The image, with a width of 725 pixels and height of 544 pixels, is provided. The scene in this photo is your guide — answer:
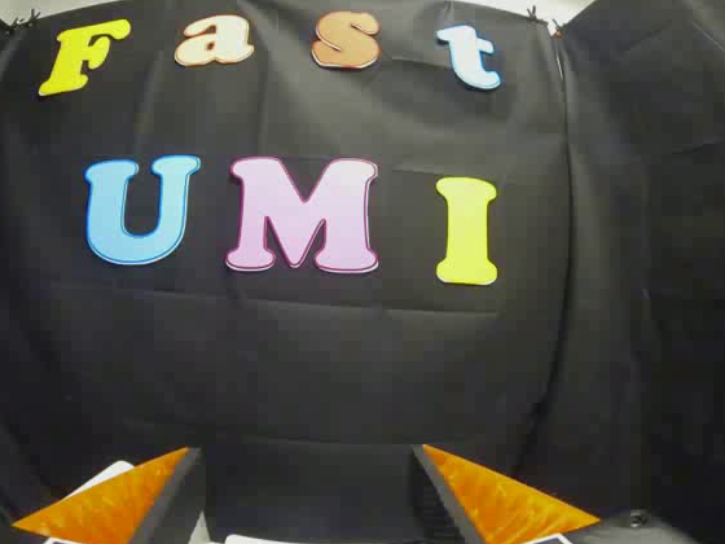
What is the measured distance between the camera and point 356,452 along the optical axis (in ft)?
2.996

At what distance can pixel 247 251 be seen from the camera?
92.3 centimetres

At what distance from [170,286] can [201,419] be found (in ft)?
1.180

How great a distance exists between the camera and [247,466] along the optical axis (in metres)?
0.874

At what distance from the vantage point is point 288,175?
0.972 meters

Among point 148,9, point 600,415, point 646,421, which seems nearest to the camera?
point 646,421

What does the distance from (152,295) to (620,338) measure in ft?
3.770

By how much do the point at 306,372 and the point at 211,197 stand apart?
51.3 cm

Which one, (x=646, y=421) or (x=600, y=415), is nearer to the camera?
(x=646, y=421)

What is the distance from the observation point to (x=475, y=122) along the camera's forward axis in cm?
111.1

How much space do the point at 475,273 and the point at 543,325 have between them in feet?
0.828

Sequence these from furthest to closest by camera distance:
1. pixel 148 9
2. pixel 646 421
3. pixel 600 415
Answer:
pixel 148 9 > pixel 600 415 > pixel 646 421

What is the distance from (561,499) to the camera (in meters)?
0.913

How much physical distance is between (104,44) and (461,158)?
3.884ft

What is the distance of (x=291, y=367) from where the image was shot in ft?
2.975

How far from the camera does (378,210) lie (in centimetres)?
99.1

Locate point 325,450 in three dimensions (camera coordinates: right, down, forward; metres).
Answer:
(-0.076, 0.472, 0.902)

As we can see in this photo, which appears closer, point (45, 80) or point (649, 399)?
point (649, 399)

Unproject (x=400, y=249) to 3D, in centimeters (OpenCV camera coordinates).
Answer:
(8.9, -6.0, 98.2)

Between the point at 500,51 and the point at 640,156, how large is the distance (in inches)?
25.00

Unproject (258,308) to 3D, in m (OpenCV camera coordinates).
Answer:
(-0.228, 0.093, 0.911)

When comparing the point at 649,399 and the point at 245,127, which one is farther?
the point at 245,127

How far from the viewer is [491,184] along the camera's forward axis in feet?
3.496
